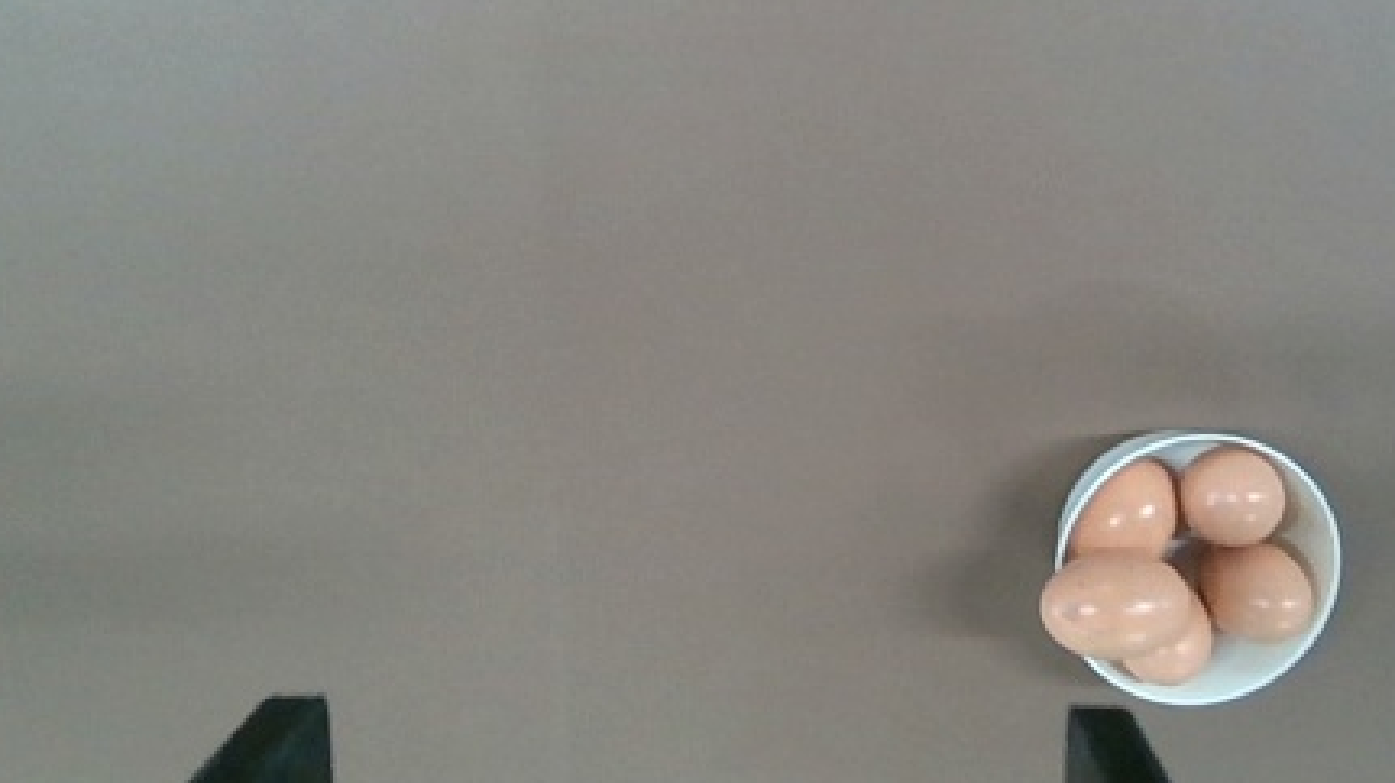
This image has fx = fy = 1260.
Q: If this photo were printed mirror-reversed across a two-page spread, which page would the bowl @ (1247, 668) be on, right or left?
A: left
Q: As a diptych made by cutting this image in two, which panel omits the part of the bowl @ (1247, 668), right or left?
A: left
